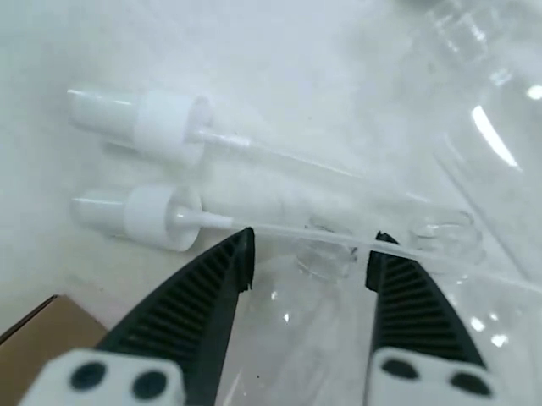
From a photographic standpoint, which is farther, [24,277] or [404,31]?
[24,277]

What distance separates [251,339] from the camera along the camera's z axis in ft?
0.53

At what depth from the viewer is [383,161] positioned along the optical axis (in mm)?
129

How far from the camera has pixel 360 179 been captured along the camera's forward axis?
0.13 metres

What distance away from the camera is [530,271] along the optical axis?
0.431 ft

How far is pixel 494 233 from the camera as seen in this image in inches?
5.11

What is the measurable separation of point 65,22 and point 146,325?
0.11m

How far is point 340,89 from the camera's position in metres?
0.12

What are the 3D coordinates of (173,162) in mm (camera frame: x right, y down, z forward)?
(-34, -13, 142)

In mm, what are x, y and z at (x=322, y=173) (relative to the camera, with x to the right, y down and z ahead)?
(20, -8, 134)

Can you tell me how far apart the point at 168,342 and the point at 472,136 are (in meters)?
0.11

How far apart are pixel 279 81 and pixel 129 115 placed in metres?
0.05

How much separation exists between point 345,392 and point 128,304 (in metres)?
0.10

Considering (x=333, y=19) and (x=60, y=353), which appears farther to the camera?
(x=60, y=353)

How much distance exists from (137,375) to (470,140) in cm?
11.4

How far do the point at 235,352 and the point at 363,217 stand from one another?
0.268 feet

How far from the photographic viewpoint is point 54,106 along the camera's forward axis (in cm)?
14.5

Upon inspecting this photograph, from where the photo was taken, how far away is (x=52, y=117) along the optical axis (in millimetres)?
147

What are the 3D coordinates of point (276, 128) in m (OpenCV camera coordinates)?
(0.004, -0.024, 0.132)

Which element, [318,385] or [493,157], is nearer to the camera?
[493,157]

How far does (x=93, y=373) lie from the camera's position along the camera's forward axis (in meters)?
0.07
